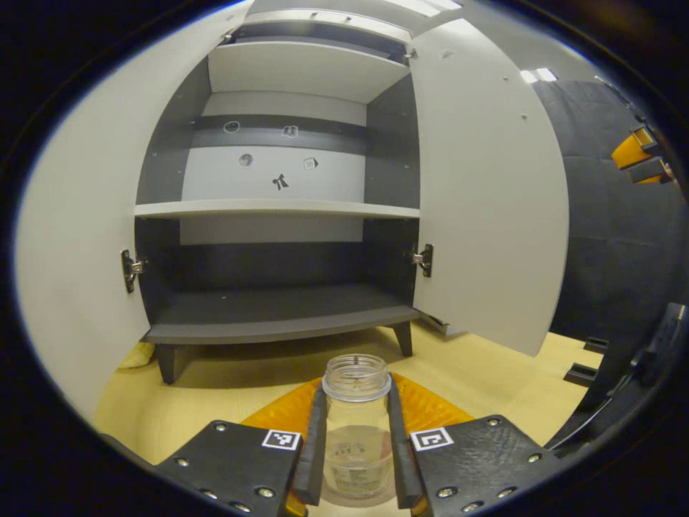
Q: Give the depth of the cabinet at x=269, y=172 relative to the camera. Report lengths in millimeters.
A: 558 mm.
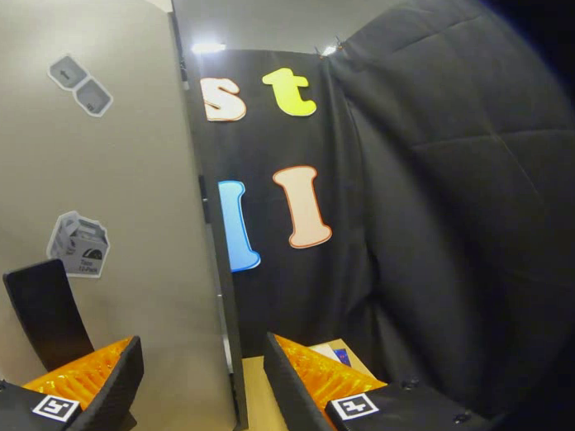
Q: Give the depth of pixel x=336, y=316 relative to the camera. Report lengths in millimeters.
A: 954 mm.
